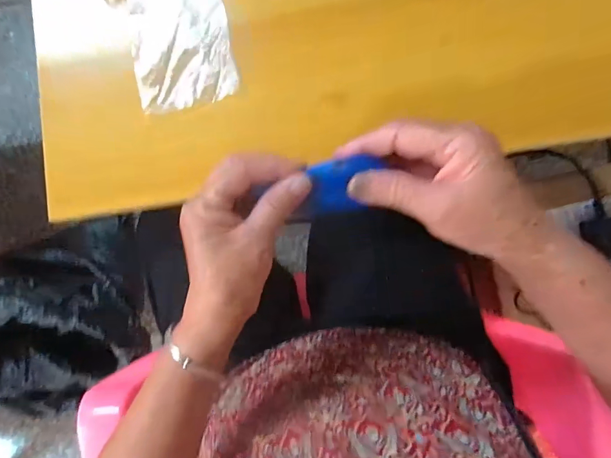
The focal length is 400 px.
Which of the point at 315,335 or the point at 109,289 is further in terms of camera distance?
the point at 109,289

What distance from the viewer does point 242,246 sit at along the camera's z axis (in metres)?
0.25

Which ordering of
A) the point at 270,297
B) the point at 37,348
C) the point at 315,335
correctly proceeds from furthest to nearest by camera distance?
1. the point at 37,348
2. the point at 270,297
3. the point at 315,335

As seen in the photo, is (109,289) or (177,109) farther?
(109,289)

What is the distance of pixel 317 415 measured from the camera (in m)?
0.32

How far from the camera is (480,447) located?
27.8 cm

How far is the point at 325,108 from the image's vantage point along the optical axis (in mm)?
400

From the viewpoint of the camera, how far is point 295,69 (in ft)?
1.29

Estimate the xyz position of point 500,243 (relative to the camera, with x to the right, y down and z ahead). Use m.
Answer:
(0.115, 0.009, 0.260)

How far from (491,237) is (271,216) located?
133mm

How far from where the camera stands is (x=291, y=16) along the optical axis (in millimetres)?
391

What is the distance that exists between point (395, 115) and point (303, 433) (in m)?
0.29

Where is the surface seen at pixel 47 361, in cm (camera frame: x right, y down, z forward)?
(-46.7, 24.0, 66.4)

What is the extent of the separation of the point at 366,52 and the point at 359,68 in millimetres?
16

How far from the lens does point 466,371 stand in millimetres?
406

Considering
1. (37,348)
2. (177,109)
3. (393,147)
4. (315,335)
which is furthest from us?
(37,348)

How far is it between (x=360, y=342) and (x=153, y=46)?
360 millimetres

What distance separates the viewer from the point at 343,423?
0.30 meters

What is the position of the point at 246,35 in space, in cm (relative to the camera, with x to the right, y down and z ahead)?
(-5.9, -18.6, 38.6)

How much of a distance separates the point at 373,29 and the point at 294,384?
336 mm

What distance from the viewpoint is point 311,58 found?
394 mm

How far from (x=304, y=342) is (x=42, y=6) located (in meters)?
0.46
